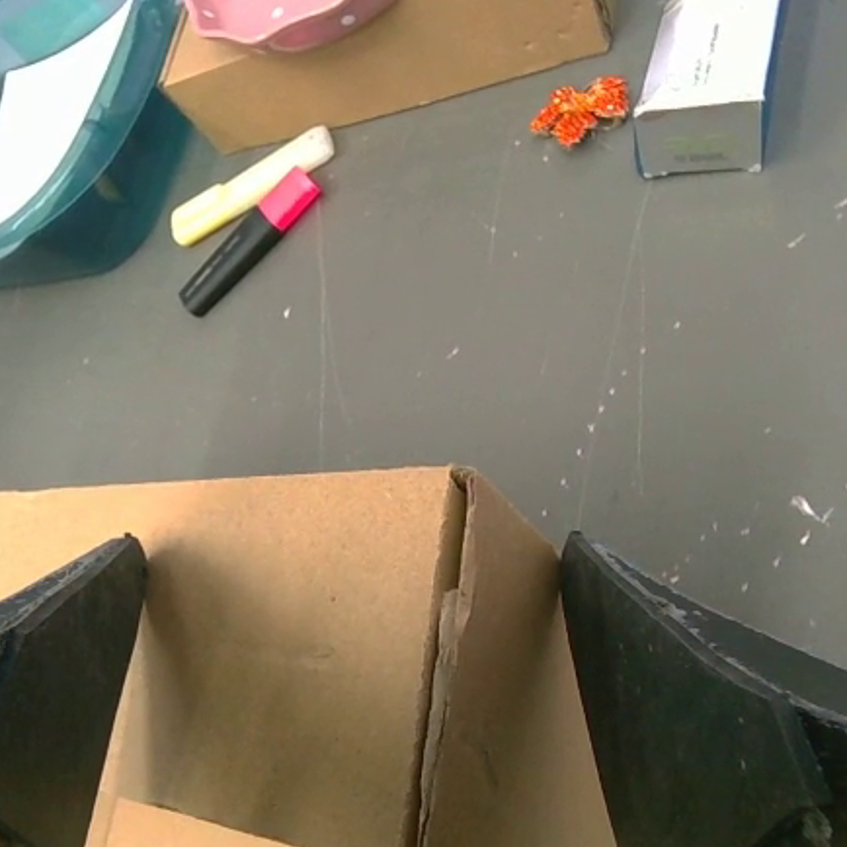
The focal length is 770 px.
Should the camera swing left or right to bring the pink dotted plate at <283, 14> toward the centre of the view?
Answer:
left
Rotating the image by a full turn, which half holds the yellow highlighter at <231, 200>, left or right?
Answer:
left
